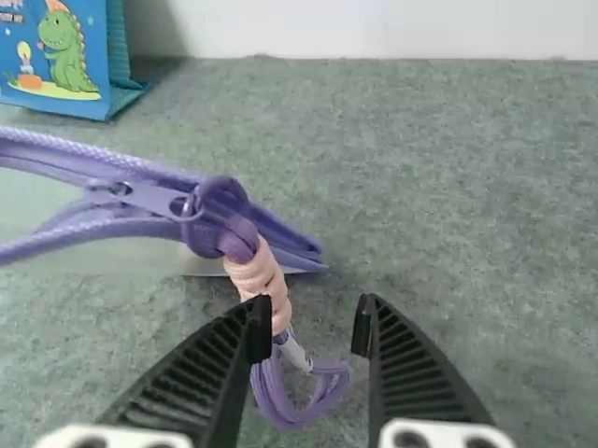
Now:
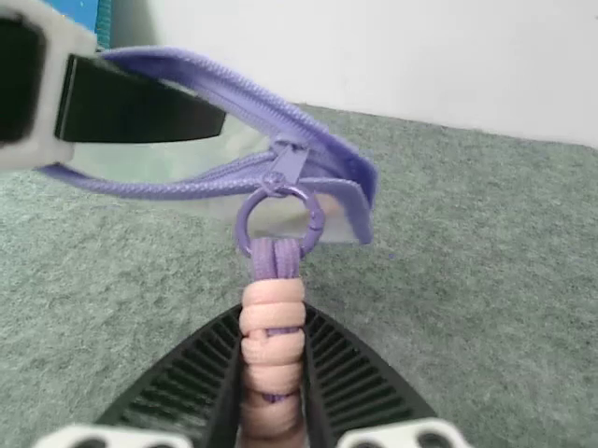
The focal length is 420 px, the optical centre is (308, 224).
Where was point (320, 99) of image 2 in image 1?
[361, 49]
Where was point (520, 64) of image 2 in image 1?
out of view
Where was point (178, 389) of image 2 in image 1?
on the gripper
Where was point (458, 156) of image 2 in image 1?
[536, 94]
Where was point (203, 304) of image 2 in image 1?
hidden
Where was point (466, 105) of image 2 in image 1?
[541, 28]
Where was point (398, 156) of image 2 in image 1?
[461, 104]
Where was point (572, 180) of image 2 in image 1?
out of view
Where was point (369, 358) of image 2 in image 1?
on the gripper
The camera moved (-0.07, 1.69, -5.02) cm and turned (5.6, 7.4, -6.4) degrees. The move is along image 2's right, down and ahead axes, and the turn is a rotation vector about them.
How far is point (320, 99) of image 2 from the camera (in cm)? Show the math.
Same point in image 1: (361, 49)
Lens distortion: small
Corrected for the turn = (361, 49) rotated by (-5.6, -7.4, 6.4) degrees = (322, 101)
Shift in x = 322 - 320 = 2 px, too small to triangulate
Estimated depth ≈ 54.6 cm
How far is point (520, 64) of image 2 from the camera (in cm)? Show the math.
Same point in image 1: out of view, so can't triangulate
Estimated depth ≈ 43.6 cm
